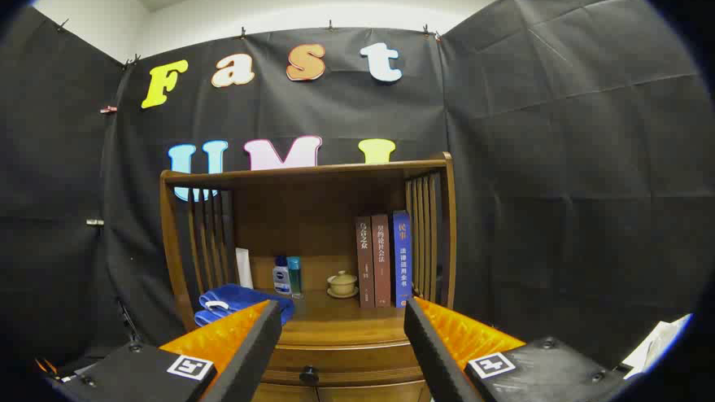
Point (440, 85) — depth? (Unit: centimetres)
I'd say 125.0cm.
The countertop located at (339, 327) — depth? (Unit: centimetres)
I'd say 52.9cm.
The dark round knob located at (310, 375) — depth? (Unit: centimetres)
I'd say 41.3cm.
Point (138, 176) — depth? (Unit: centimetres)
I'd say 99.4cm.
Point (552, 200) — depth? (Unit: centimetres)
I'd say 75.3cm.
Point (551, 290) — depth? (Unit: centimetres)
I'd say 72.0cm.
